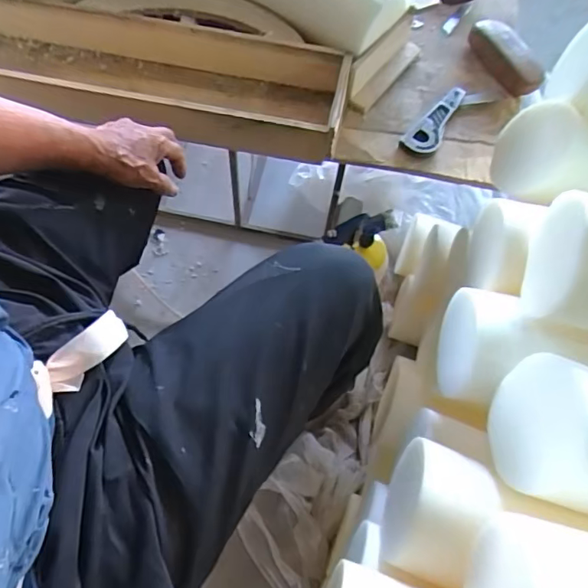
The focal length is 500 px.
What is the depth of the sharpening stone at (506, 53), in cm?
86.6
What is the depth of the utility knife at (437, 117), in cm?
80.9
